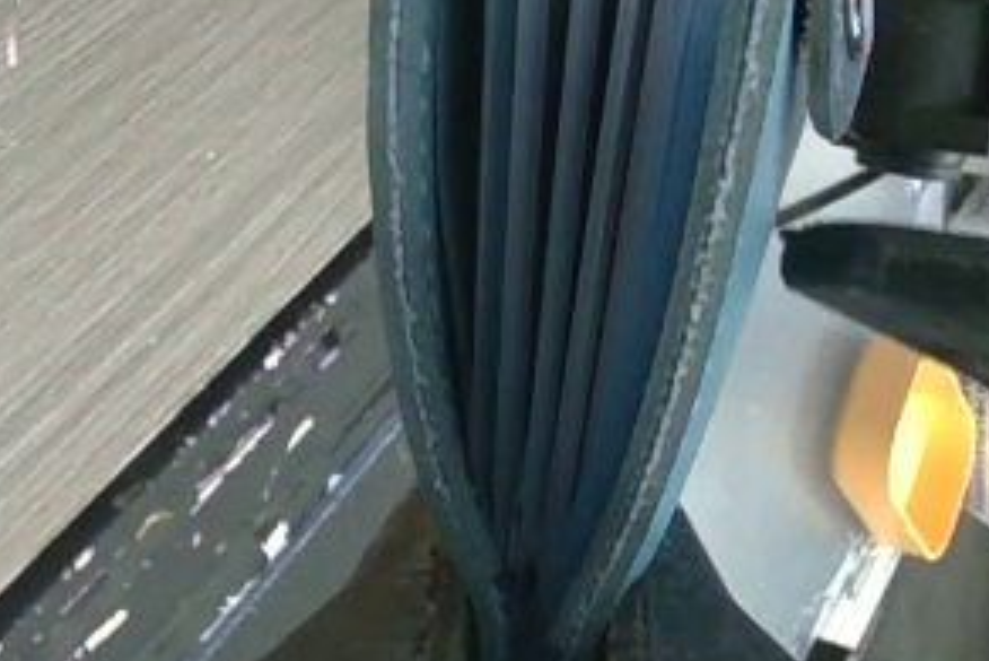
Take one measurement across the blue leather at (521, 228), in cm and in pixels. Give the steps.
True size ≈ 2.8 cm
Opposite edges: (377, 228), (770, 228)
Size in the image = 770 - 377 = 393 px
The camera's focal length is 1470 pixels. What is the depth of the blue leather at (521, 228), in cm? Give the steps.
Distance = focal length * true size / size in the image = 1470 * 2.8 / 393 = 10.5 cm
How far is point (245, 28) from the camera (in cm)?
40.3
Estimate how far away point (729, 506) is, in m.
0.77
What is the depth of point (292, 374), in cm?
44.8
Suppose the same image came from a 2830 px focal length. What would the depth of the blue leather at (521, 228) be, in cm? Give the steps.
Distance = focal length * true size / size in the image = 2830 * 2.8 / 393 = 20.2 cm
